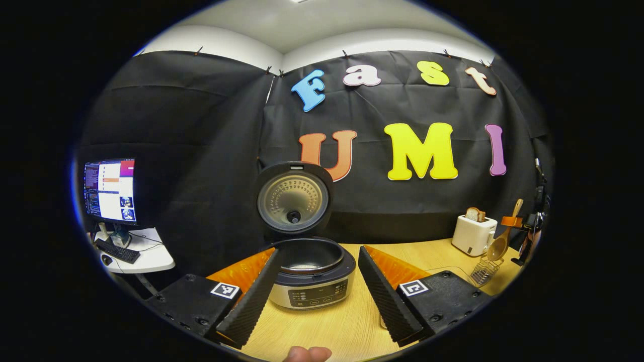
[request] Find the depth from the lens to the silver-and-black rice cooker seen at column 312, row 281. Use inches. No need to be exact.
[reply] That's 9 in.
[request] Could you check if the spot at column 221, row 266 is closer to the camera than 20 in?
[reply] No
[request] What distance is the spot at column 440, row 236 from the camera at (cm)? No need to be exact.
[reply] The spot at column 440, row 236 sits about 56 cm away.
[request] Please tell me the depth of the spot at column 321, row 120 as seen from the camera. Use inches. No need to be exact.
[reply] Roughly 32 in.
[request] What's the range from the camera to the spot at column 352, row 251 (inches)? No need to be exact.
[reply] The spot at column 352, row 251 sits about 24 in away.
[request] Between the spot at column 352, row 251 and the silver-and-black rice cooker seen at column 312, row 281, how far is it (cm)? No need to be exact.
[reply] Estimated: 42 cm.
